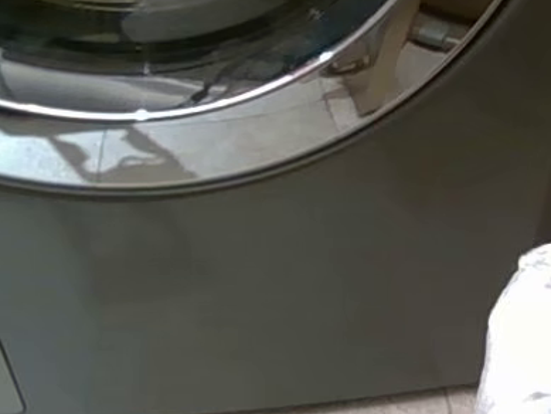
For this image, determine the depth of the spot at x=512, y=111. 63.3cm
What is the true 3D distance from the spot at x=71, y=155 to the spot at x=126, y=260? 10.7cm
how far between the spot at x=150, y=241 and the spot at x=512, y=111 27.1cm
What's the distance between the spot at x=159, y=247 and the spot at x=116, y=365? 13.5cm
